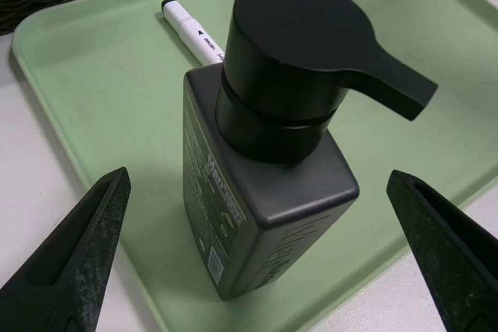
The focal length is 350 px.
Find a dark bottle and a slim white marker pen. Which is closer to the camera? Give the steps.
Dark bottle: pixel (270, 185), depth ≈ 9.2 cm
Slim white marker pen: pixel (207, 52), depth ≈ 23.8 cm
Depths: 9.2 < 23.8
Closer to the camera: dark bottle
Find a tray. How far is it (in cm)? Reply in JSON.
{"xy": [104, 59], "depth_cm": 24.4}
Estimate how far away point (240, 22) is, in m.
0.07
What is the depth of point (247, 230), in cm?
9.7
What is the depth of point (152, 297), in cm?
17.2
